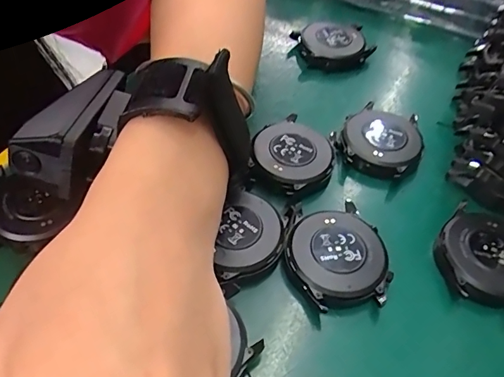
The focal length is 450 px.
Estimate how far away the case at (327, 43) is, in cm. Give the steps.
Edges: (291, 49), (376, 49)
Physical size: about 5.7 cm
Apparent size = 376 - 291 = 85 px
Distance = focal length * physical size / apparent size = 450 * 5.7 / 85 = 30.2 cm
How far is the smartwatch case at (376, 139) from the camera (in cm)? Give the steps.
Edges: (329, 137), (422, 138)
Physical size: about 5.2 cm
Apparent size = sqrt((422 - 329)^2 + (138 - 137)^2) = 93 px
Distance = focal length * physical size / apparent size = 450 * 5.2 / 93 = 25.2 cm
